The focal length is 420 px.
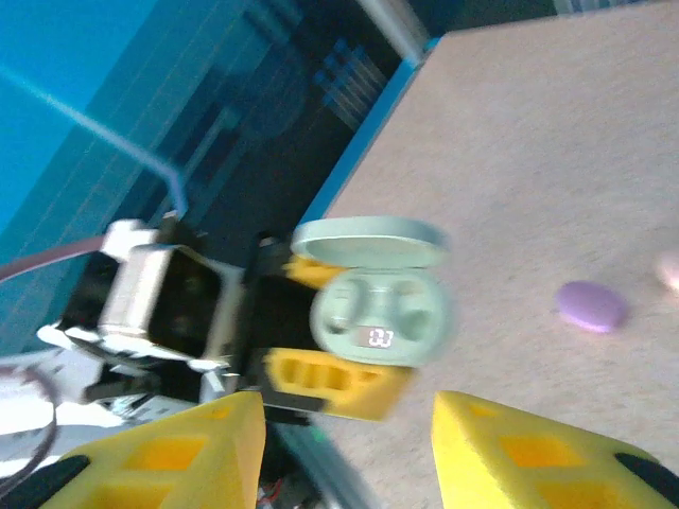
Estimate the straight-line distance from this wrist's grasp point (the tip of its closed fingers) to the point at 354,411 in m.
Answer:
0.09

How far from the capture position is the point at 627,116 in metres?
0.48

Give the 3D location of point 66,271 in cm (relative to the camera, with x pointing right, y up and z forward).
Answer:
(-44.3, -2.1, 66.4)

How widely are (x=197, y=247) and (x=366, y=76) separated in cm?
76.1

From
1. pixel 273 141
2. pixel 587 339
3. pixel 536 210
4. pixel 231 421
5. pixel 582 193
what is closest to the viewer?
pixel 231 421

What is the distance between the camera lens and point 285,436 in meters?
0.61

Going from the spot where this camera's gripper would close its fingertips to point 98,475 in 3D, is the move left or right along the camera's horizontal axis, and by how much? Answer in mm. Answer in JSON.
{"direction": "left", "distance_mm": 36}

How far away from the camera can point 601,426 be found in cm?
36.3

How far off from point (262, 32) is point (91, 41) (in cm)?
26.7

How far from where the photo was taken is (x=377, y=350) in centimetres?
16.6

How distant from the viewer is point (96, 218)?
665 mm

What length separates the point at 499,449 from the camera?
0.212 ft

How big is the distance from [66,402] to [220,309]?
0.21 metres

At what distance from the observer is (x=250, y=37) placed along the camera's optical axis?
0.71 m

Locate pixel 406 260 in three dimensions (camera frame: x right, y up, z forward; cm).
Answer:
(2.7, -0.1, 16.8)

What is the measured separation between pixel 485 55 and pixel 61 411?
0.75 meters

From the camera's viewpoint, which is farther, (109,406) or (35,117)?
(35,117)

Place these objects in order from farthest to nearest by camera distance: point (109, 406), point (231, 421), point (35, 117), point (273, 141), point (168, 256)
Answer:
point (273, 141) → point (35, 117) → point (109, 406) → point (168, 256) → point (231, 421)

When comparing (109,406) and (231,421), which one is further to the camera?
(109,406)

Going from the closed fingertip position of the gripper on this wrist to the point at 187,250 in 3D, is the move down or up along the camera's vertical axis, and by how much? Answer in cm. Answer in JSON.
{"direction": "up", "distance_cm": 3.8}

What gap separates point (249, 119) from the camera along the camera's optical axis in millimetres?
750

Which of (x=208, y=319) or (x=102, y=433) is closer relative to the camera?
(x=208, y=319)

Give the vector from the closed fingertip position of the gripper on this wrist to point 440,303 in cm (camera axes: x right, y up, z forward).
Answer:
(3.7, 1.7, 6.8)

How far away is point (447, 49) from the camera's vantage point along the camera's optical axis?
2.558ft

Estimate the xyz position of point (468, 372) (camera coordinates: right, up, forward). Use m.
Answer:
(0.144, -0.129, 0.467)

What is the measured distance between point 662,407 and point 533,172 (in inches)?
11.86

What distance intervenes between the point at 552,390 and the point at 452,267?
0.642 ft
